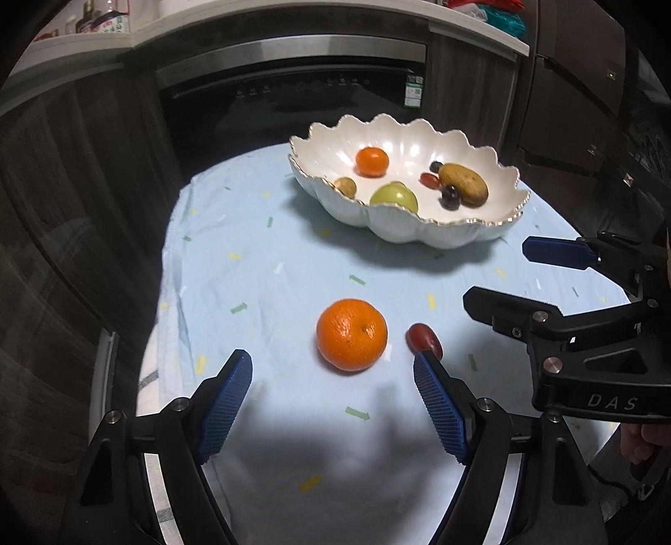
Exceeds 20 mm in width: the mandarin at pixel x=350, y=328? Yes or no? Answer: Yes.
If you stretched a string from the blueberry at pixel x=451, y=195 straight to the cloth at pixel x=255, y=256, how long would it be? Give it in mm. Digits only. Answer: 227
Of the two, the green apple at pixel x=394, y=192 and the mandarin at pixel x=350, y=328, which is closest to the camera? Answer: mandarin
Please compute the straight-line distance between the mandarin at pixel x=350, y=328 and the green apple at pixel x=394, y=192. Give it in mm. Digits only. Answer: 142
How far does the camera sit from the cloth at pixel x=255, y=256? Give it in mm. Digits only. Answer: 235
